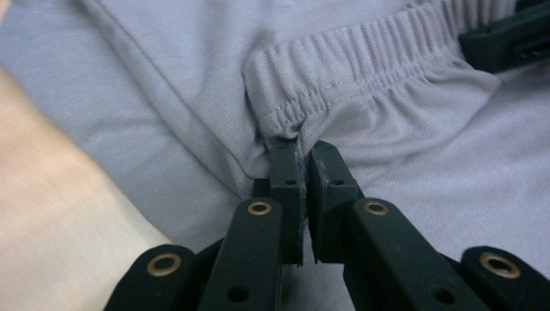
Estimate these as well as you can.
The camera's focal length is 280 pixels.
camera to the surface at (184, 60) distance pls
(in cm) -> About 10.8 cm.
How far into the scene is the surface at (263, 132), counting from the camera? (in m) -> I'd say 0.103 m.
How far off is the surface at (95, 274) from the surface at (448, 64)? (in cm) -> My estimate is 16.4 cm.
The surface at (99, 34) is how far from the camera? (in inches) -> It's 4.4 in away.
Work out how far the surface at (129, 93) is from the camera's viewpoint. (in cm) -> Roughly 10.4 cm from the viewpoint.
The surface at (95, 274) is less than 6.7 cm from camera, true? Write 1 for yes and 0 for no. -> 0
